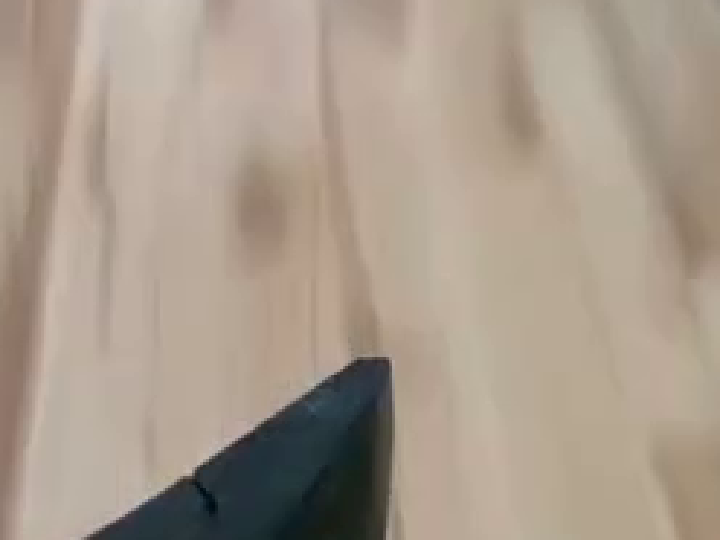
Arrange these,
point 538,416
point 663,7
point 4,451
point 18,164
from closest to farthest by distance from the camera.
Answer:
point 4,451 → point 538,416 → point 18,164 → point 663,7

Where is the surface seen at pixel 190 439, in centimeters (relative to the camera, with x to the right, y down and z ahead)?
(-4.7, 4.8, 27.7)

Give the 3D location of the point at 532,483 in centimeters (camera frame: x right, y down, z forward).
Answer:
(5.3, 6.5, 28.5)

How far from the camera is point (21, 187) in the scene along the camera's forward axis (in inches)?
12.94

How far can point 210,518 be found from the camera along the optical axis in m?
0.068

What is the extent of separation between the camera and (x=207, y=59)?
0.390 metres

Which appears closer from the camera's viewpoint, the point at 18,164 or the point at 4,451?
the point at 4,451

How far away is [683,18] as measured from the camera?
48.8 cm

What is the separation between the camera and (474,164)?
1.237 feet

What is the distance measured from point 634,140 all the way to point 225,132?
178mm

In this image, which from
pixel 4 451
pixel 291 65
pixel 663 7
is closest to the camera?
pixel 4 451

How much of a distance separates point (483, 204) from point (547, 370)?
0.256 feet

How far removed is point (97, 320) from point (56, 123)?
0.090 m

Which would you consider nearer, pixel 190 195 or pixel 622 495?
pixel 622 495

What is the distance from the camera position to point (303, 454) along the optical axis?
0.079 m

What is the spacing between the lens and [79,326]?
0.971 feet

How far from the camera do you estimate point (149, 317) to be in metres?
0.303

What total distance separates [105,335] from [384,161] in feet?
0.421

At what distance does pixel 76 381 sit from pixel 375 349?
8.9 centimetres

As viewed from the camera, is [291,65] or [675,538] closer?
[675,538]

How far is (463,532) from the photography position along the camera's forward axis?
0.271 meters

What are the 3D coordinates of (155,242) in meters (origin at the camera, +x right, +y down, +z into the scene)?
(-0.066, -0.009, 0.322)

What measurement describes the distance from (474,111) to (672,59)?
12.9 cm
